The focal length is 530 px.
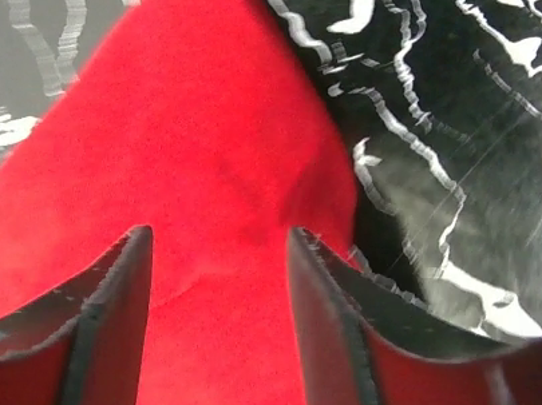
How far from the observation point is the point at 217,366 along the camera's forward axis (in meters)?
0.241

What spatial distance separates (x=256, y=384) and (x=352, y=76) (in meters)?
0.140

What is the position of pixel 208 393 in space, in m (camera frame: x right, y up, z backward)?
(-0.030, -0.089, -0.249)

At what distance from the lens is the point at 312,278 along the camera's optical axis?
0.116m

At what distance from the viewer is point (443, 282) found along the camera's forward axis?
0.189 meters

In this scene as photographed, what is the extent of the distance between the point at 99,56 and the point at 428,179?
140 millimetres

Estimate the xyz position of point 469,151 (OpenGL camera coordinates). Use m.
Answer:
(0.063, 0.016, -0.171)

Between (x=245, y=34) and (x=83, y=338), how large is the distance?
0.438 feet

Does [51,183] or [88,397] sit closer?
[88,397]

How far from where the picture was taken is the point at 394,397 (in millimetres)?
64

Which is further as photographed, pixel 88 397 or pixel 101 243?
pixel 101 243

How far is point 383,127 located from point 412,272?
5.3cm

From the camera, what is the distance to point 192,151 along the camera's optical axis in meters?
0.208

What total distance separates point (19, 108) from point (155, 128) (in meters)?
0.085

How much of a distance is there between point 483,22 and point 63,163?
7.30 inches

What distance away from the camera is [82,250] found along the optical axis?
253 millimetres

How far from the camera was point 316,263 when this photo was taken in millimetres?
114

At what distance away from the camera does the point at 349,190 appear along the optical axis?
191 mm

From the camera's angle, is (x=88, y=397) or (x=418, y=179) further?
(x=418, y=179)

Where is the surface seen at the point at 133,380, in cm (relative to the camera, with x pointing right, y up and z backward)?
(-3.3, -4.2, -12.5)

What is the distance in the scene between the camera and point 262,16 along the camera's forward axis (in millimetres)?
181

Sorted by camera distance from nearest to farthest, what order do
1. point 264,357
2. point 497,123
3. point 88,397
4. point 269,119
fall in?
point 88,397
point 497,123
point 269,119
point 264,357

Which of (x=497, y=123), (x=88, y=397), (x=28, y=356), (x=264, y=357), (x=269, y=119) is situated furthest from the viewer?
(x=264, y=357)
